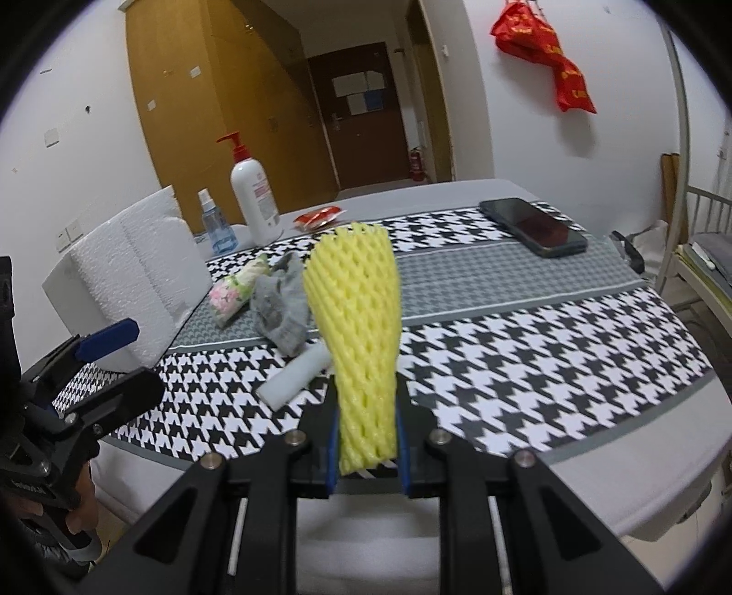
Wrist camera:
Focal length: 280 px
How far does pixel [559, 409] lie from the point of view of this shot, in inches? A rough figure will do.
5
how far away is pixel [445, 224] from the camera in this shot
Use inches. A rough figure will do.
14
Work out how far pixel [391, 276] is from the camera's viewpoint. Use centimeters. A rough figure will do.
13
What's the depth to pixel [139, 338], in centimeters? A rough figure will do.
22
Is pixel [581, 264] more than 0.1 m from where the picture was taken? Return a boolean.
True
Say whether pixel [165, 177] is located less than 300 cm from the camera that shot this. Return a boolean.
True
